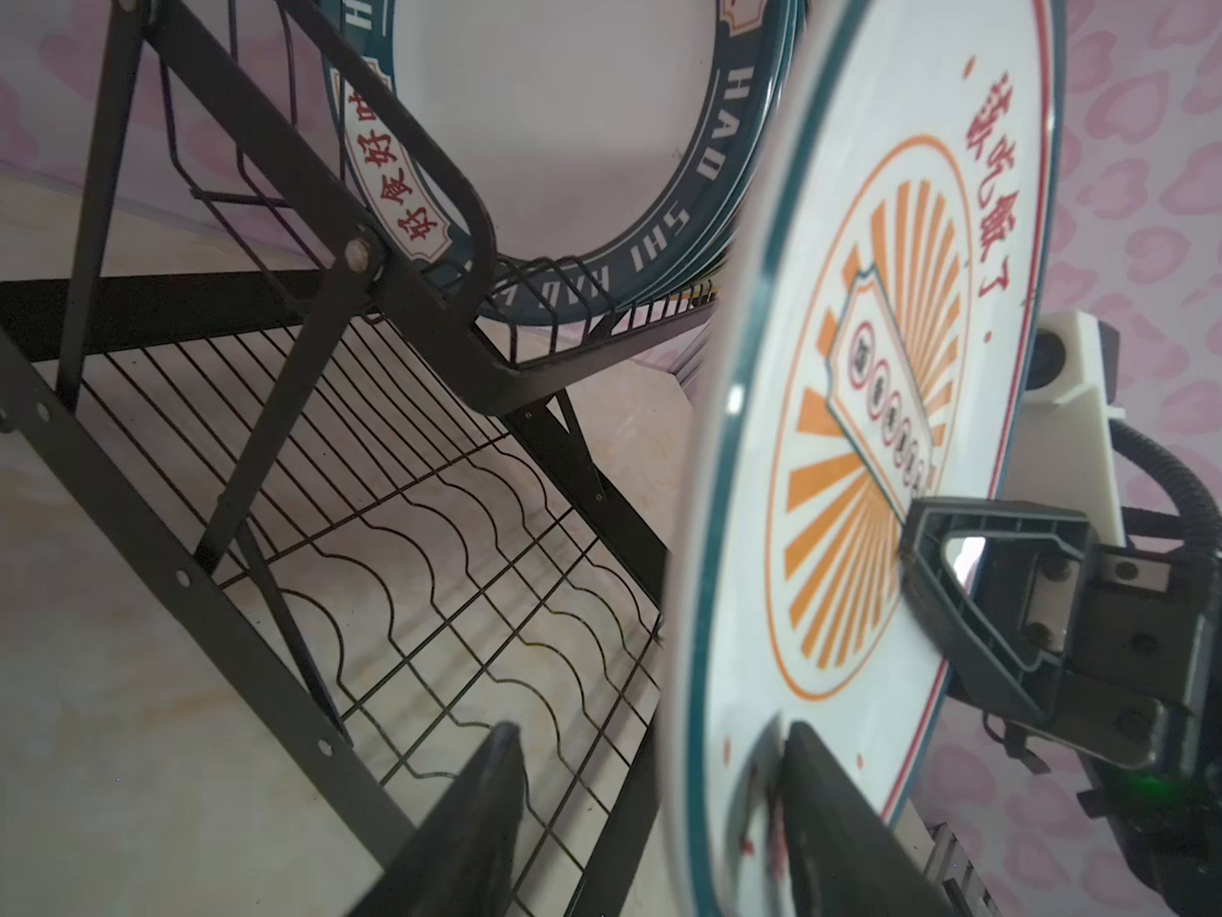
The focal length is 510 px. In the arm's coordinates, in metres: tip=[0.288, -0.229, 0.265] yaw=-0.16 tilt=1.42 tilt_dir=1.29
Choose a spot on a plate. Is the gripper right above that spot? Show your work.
Plate: at (868, 348)
Spot straight below the gripper: (643, 754)
Offset right in the image: about -0.003 m
Offset up in the image: about 0.043 m
Image right, in the arm's axes = (cos(yaw), sin(yaw)) = (cos(-0.16), sin(-0.16)) = (0.987, -0.159)
Image up, in the arm's axes = (-sin(yaw), cos(yaw)) = (0.159, 0.987)
Move = offset right * image right + offset up * image up = -0.003 * (0.987, -0.159) + 0.043 * (0.159, 0.987) = (0.004, 0.043) m
Target = tip + move = (0.288, -0.229) + (0.004, 0.043) = (0.292, -0.186) m
Length of the move = sqrt(0.004^2 + 0.043^2) = 0.043 m
Lined up (within 0.02 m)? 0.043 >= 0.02, so no
